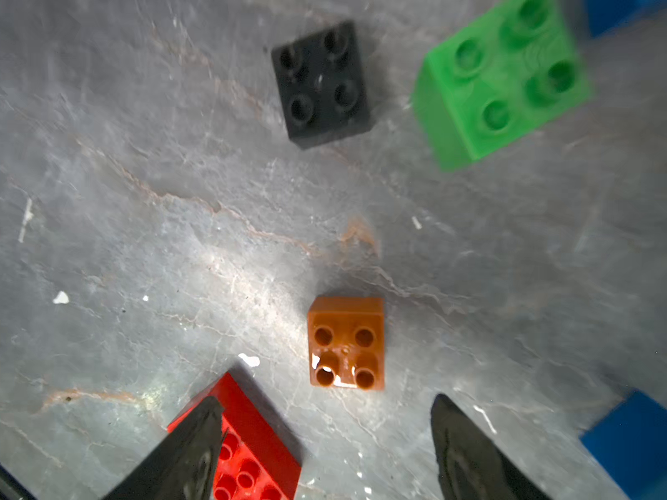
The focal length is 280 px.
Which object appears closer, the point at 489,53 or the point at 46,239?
the point at 489,53

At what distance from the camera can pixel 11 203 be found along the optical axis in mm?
151

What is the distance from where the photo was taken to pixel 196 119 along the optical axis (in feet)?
0.423

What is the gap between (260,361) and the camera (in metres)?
0.144

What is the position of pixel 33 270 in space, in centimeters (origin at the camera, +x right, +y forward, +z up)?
(-17.2, 15.6, -1.1)

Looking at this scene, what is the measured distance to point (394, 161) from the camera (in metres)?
0.120

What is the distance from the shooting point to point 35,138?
143 mm

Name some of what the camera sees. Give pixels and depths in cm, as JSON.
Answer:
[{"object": "small orange brick", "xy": [345, 341], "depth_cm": 11.4}, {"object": "black brick", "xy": [322, 82], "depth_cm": 10.0}, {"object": "bright green brick", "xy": [501, 82], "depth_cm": 7.6}, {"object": "grey table", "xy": [107, 216], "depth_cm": 14.4}, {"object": "red brick", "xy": [254, 454], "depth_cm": 13.2}]

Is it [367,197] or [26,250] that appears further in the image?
[26,250]

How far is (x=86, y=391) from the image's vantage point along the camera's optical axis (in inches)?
6.47

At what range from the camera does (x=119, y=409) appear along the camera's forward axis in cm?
16.3

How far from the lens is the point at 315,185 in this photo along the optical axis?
0.126m

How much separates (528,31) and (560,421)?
145mm

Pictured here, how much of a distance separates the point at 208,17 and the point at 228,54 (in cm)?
1.7

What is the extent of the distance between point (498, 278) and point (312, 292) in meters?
0.083

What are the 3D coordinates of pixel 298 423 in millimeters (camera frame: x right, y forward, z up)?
(-19, 147, -85)

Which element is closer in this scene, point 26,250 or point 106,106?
point 106,106

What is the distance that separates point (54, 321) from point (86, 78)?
0.128 metres
